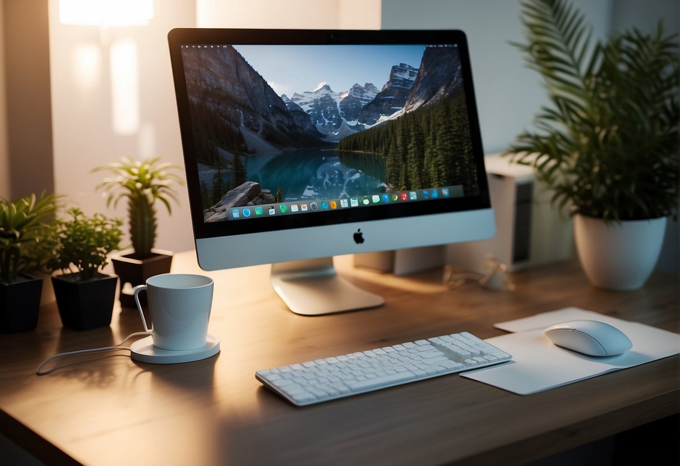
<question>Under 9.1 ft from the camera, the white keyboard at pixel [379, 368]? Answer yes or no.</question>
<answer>yes</answer>
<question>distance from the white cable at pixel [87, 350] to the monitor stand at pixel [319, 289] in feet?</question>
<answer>Approximately 1.5 ft.</answer>
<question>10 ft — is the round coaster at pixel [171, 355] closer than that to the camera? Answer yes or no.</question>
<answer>yes</answer>
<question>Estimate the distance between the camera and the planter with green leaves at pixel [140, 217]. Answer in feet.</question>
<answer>Around 6.0 ft.</answer>
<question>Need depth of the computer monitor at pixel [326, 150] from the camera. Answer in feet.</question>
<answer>About 5.8 ft.</answer>
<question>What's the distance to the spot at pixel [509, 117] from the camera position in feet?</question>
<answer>I'd estimate 7.6 ft.</answer>
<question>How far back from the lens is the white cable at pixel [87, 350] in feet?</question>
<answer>About 5.2 ft.</answer>
